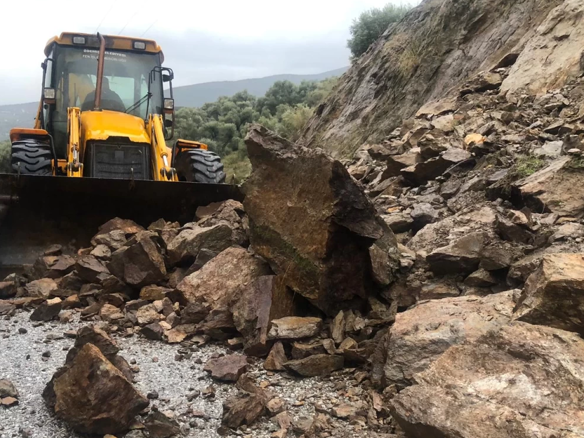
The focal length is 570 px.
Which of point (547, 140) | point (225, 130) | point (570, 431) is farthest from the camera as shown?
point (225, 130)

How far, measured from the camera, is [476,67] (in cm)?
1161

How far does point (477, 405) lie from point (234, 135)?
2581cm

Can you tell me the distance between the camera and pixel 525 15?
1128 centimetres

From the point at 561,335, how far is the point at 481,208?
8.01 feet

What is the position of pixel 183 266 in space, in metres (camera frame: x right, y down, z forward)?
(-1.14, 0.50, 5.95)

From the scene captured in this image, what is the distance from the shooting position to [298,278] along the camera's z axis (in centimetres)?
473

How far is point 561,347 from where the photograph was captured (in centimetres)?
278

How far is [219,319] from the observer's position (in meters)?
4.72

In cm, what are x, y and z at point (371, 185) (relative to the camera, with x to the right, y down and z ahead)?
(110, -47, 788)

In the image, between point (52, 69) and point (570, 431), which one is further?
point (52, 69)

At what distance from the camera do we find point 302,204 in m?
4.82

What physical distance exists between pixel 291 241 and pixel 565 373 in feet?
8.48

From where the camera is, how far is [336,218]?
4.57m

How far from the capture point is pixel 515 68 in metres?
9.37

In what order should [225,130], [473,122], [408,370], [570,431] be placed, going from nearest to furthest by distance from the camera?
[570,431]
[408,370]
[473,122]
[225,130]

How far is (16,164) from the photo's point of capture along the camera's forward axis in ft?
25.2

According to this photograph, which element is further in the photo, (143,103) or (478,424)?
(143,103)

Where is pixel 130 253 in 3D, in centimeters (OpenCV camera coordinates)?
(-159, 34, 558)

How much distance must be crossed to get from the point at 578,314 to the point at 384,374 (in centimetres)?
116

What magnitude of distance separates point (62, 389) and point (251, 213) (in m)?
2.48

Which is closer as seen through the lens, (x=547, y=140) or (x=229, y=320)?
(x=229, y=320)

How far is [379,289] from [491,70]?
6.92 meters
